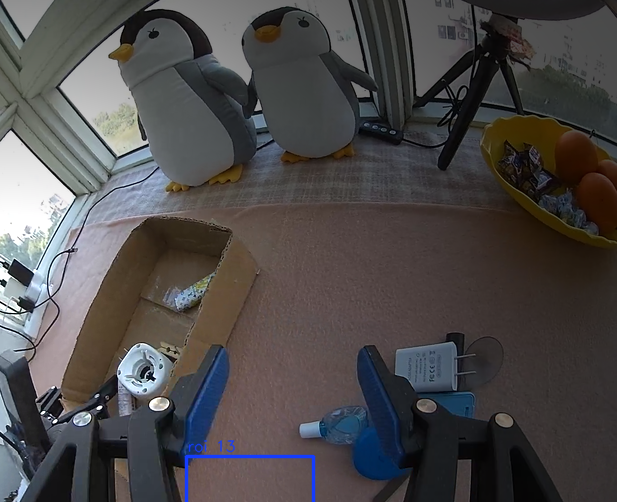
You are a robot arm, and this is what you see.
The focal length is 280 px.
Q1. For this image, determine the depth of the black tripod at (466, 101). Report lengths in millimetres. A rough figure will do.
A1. 248 mm

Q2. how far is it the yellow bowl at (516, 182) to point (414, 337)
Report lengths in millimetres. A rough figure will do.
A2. 214 mm

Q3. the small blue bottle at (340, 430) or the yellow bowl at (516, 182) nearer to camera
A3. The small blue bottle

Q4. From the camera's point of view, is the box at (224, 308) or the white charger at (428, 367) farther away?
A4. The box

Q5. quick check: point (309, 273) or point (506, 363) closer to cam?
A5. Point (506, 363)

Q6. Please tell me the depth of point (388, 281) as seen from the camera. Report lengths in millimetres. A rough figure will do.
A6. 252 mm

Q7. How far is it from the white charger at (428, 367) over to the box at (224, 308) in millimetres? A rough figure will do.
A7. 179 mm

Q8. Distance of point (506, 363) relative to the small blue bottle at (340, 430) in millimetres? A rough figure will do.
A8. 153 mm

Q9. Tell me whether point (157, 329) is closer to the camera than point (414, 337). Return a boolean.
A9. False

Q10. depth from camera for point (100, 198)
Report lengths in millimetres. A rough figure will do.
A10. 542 mm

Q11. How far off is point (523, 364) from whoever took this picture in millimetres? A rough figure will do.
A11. 174 mm

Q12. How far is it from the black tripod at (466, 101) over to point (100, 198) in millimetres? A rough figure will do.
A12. 753 mm

